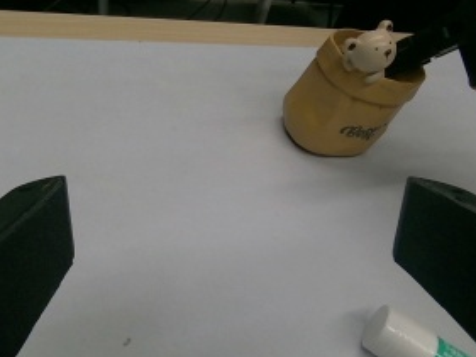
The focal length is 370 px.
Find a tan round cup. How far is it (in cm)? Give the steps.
Pixel: (341, 109)
Edge pixels: (307, 69), (386, 126)
Size in pixels = sqrt((386 - 307)**2 + (126 - 69)**2) = 97 px
Actual size ~ 7.7 cm
Distance = focal length * actual size / size in pixels = 370 * 7.7 / 97 = 29.4 cm
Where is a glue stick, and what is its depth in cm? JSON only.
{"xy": [400, 342], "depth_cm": 18.1}
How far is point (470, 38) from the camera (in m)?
0.224
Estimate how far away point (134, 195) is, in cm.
23.6
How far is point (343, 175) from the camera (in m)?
0.292
